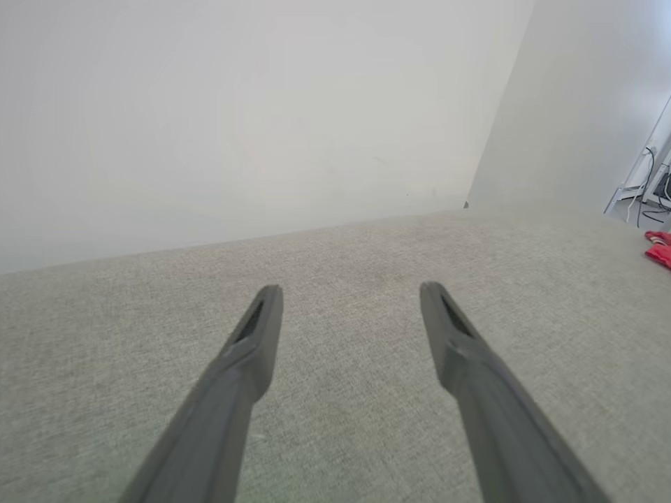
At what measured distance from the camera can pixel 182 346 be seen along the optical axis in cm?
19.3

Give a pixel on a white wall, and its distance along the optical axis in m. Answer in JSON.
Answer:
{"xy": [187, 126], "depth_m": 0.368}

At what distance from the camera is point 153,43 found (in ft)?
1.025

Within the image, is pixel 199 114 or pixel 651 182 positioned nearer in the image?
pixel 199 114

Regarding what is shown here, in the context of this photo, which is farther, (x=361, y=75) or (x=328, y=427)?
(x=361, y=75)

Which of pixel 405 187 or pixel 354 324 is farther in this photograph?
pixel 405 187

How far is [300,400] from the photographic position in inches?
6.55

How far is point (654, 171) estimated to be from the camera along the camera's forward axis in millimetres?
1326

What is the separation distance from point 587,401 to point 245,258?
9.27 inches

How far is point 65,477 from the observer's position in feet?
0.444

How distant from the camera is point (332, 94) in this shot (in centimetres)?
42.8

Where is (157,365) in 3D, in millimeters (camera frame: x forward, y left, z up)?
(181, 91, -59)

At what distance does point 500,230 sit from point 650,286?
128 millimetres

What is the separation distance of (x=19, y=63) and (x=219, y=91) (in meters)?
0.162

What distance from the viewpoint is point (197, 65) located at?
343 mm

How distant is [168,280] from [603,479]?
0.872 feet

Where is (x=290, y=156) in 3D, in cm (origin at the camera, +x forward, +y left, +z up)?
(44.7, 5.8, 12.3)

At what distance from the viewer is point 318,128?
44.4 cm
